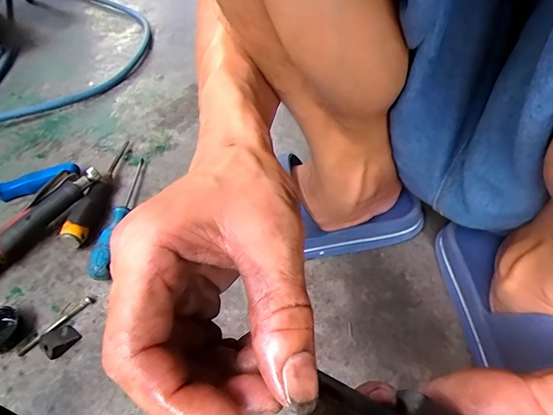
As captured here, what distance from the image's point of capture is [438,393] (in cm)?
20.3

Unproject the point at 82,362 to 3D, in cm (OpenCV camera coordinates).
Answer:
(-17.8, 14.2, 35.5)

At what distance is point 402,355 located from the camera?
1.175ft

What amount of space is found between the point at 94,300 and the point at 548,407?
376mm

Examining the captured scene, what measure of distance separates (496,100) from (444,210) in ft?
0.483

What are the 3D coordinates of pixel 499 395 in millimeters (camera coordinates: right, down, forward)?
(102, 86, 184)

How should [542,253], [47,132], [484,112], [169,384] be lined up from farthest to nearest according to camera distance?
[47,132], [542,253], [484,112], [169,384]

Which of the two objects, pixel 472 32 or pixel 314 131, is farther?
pixel 314 131

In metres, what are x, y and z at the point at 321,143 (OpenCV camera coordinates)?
(0.037, -0.052, 0.324)

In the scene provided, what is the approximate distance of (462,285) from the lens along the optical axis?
0.379m

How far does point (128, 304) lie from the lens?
0.131 meters

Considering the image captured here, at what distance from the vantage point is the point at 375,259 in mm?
433

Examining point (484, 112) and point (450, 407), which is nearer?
point (450, 407)

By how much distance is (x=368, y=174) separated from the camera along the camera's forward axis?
0.369 meters

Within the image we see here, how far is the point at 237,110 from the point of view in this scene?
0.695 feet

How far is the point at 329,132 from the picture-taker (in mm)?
309

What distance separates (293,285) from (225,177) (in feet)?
0.181

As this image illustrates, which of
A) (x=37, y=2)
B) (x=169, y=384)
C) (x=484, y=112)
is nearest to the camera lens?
(x=169, y=384)

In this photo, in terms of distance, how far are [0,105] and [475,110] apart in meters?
0.718

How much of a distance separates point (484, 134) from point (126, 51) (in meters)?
0.797

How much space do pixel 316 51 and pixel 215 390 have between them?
0.504 feet

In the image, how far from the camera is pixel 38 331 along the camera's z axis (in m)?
0.373

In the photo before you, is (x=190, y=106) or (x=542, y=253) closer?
(x=542, y=253)
